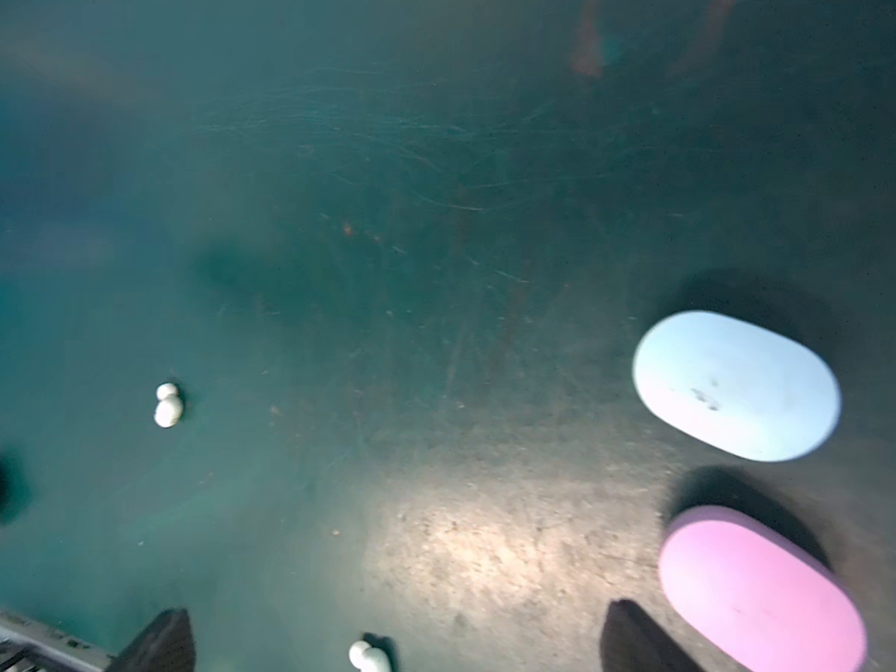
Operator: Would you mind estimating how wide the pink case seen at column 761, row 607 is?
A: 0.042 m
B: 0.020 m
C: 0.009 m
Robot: A
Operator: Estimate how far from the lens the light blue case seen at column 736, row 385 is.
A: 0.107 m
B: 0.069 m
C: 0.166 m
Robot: C
